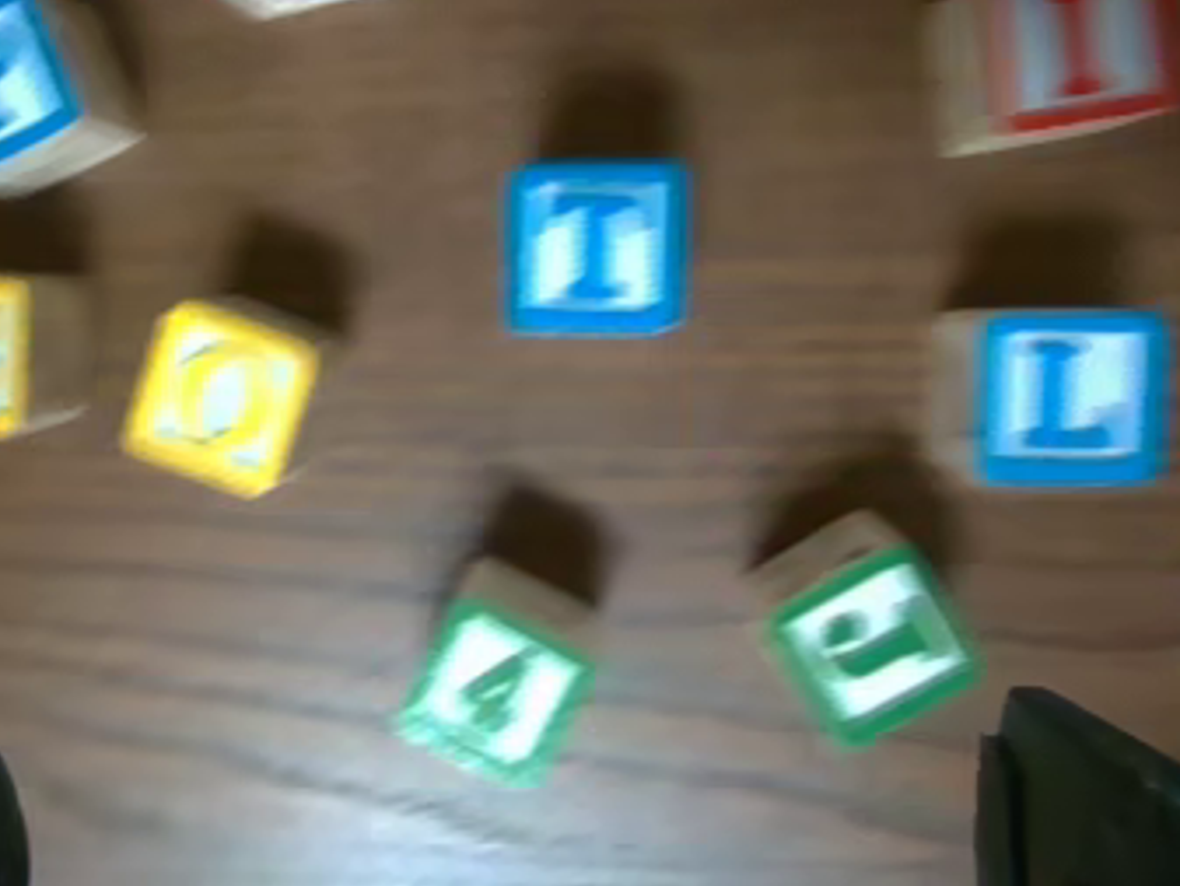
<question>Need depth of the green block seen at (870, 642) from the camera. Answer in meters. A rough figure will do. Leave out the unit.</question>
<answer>0.21</answer>
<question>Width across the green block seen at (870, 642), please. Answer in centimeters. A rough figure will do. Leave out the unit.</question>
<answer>3</answer>
